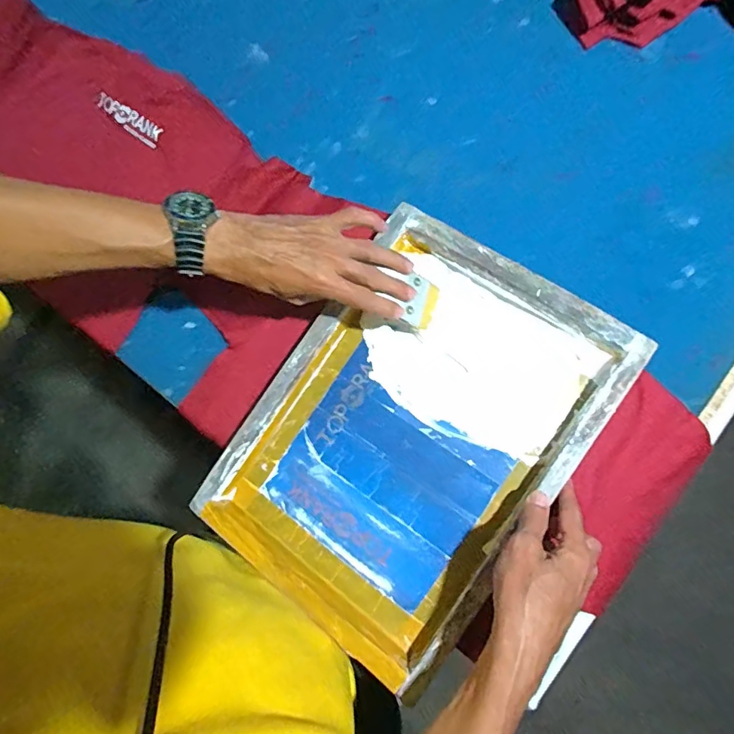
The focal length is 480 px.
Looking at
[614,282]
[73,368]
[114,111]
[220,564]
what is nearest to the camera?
[220,564]

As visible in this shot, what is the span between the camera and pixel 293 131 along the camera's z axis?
63.3cm

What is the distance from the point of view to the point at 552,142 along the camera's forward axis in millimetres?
556

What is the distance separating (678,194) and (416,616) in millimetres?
516

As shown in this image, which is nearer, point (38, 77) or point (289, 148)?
point (289, 148)

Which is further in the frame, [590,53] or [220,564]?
[590,53]

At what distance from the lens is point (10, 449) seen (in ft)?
4.759

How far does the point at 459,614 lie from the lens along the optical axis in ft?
1.447

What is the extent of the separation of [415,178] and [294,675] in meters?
0.521

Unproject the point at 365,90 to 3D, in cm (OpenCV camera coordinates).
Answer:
(-0.2, -35.8, 62.5)

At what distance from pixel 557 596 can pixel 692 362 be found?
279 mm

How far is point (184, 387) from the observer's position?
0.584m

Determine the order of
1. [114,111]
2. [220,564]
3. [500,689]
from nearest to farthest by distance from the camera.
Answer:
[500,689], [220,564], [114,111]

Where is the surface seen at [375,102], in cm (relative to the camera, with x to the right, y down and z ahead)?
(1.1, -33.7, 61.7)

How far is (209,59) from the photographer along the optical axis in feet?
2.271

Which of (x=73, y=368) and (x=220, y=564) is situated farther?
(x=73, y=368)

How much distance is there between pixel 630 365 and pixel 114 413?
151.1 cm

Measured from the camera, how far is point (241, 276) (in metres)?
0.441

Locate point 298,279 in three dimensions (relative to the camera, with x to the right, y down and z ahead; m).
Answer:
(-0.062, -0.079, 0.437)

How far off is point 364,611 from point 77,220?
1.425ft

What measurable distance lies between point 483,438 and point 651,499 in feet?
0.532

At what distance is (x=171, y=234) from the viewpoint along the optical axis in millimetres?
400

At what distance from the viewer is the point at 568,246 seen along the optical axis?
0.530 m
